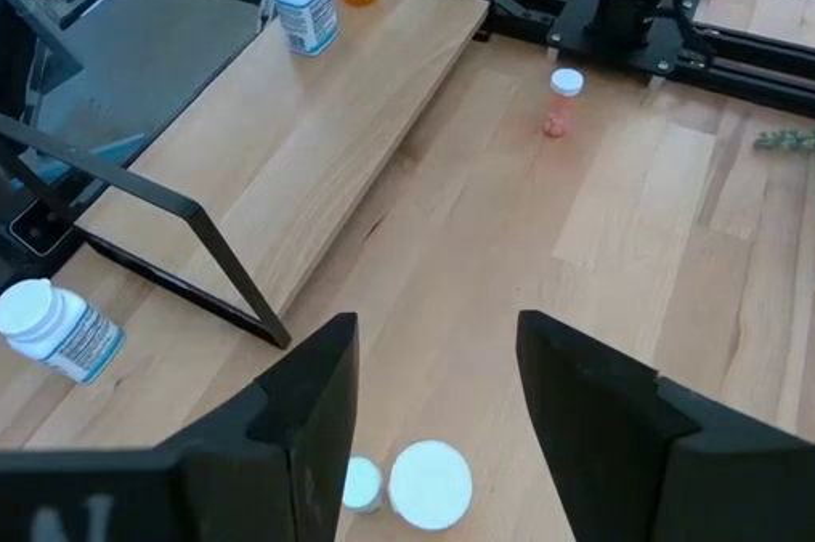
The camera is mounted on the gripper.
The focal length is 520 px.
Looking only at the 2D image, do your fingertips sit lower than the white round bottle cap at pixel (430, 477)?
No.
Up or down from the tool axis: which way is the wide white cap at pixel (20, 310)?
Down.
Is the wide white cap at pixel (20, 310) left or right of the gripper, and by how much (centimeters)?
25.7 cm left.
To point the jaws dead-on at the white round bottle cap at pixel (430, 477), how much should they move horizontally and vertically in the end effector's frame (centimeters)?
0.9 cm right / 16.1 cm down.
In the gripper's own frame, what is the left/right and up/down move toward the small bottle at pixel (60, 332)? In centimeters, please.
23.8 cm left / 12.0 cm down.
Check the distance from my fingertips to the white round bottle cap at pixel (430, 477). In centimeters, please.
About 20.5 cm.
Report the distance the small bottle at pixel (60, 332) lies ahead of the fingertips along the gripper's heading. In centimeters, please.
About 21.1 cm.
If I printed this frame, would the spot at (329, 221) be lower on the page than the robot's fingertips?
No.
